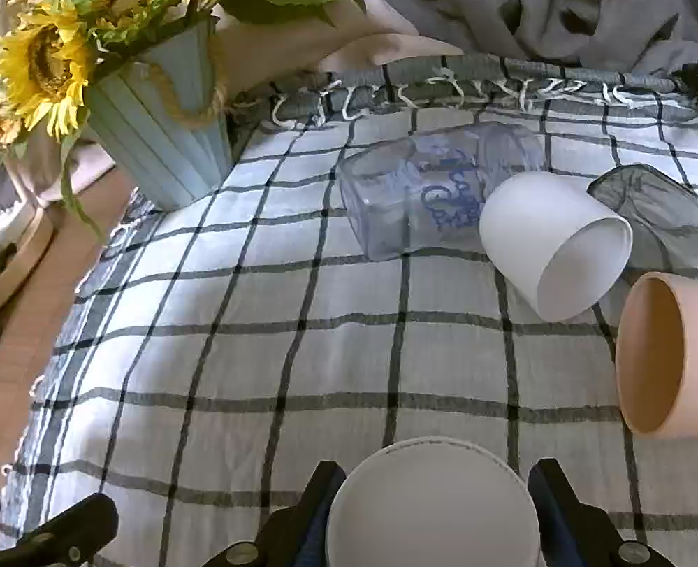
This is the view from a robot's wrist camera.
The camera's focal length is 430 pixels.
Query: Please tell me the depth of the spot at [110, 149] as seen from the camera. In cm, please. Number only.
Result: 33.2
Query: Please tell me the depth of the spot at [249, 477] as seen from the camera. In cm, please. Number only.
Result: 19.9
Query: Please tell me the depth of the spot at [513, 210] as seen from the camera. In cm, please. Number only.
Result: 20.5
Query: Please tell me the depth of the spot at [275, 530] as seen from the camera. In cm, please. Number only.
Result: 8.2
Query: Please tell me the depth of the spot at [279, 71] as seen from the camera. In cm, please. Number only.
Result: 45.1
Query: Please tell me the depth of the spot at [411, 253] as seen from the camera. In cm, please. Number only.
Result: 27.7
